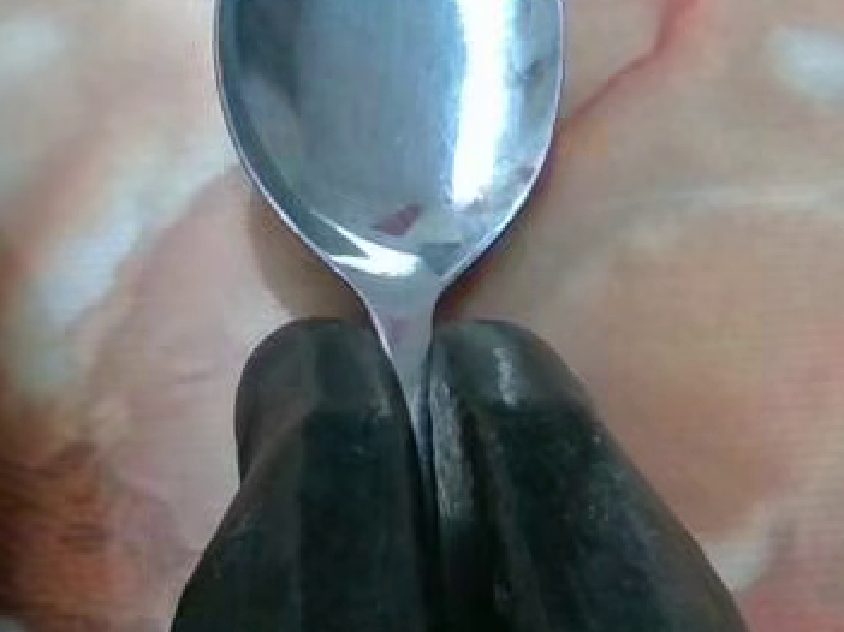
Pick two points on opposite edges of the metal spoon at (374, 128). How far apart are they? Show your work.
True size ≈ 4.0 cm
Endpoints: (232, 128), (551, 128)
Size in pixels = 551 − 232 = 319 px
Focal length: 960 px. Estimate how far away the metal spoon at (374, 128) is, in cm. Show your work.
Distance from the camera = focal length × true size / size in pixels = 960 × 4.0 / 319 = 12.0 cm
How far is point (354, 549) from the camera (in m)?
0.06
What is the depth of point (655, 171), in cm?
11.9
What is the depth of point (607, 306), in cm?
11.3
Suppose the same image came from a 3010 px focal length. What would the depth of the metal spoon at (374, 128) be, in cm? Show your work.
Distance from the camera = focal length × true size / size in pixels = 3010 × 4.0 / 319 = 37.7 cm
